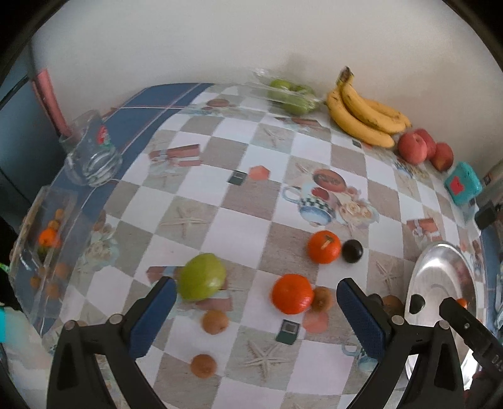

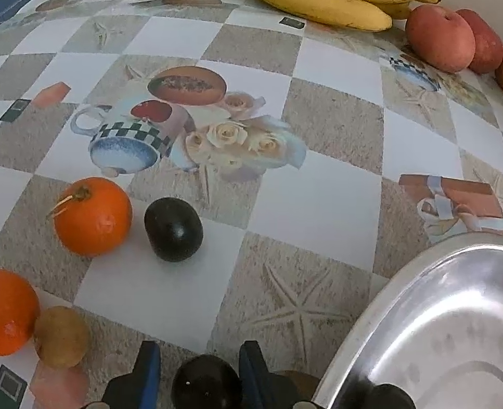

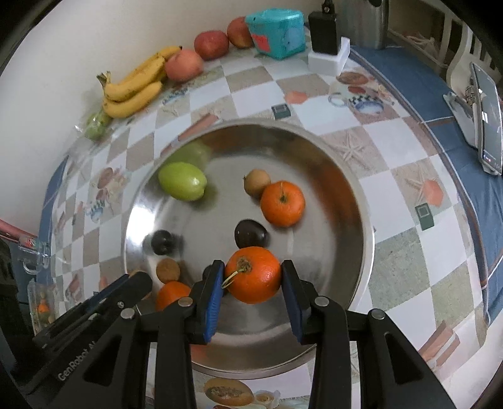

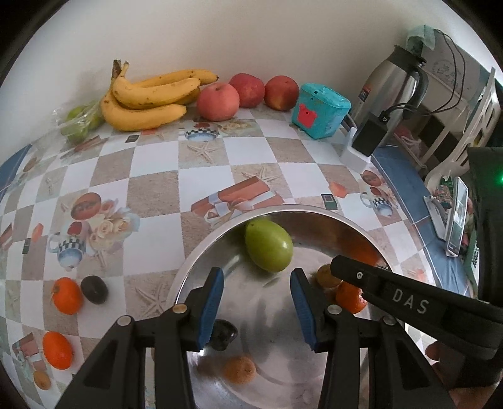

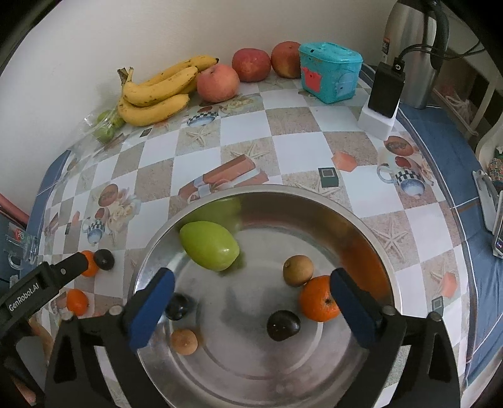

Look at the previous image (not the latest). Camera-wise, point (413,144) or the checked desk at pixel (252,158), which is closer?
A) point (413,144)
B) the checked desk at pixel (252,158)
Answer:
B
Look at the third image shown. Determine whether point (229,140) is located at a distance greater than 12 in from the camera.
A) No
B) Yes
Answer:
A
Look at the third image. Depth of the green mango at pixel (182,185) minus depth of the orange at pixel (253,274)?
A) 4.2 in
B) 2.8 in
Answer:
B
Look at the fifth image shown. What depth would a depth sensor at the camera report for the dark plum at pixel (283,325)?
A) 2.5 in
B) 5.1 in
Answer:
B
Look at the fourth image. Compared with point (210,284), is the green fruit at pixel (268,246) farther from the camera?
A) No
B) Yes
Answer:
B
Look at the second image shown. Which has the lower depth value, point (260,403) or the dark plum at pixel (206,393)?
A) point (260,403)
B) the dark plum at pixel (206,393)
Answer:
A
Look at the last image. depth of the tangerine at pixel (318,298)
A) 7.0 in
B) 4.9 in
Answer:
B
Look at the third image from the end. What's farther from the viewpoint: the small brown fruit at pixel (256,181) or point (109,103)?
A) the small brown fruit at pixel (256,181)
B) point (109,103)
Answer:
B
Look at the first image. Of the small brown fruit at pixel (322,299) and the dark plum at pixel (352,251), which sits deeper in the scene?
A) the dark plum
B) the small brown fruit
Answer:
A
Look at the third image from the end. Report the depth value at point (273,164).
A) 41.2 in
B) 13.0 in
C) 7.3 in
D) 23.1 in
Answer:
C
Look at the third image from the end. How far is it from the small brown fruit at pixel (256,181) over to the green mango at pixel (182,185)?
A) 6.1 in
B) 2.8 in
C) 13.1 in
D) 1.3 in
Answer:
B
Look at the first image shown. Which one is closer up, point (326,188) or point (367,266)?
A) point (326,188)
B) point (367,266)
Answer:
B
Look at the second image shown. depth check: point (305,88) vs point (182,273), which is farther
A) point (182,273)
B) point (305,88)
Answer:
B
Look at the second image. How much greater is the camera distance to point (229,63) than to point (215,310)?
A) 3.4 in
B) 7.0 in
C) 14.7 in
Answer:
A
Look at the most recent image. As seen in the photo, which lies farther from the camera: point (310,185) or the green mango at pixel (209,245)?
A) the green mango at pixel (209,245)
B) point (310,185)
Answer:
B
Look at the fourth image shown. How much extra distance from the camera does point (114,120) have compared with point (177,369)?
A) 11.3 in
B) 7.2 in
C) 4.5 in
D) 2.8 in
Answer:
B
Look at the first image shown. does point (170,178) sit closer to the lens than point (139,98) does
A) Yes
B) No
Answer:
A
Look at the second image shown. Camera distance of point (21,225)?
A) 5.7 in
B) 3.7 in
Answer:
A
